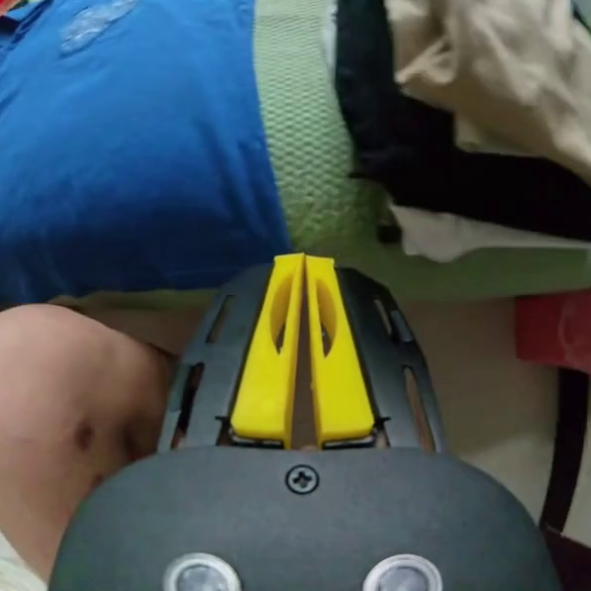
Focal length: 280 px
* **the point at column 457, row 247 camera depth:** 170 mm
* **the point at column 509, row 472 camera depth:** 671 mm
* **the point at column 527, row 409 camera depth:** 690 mm
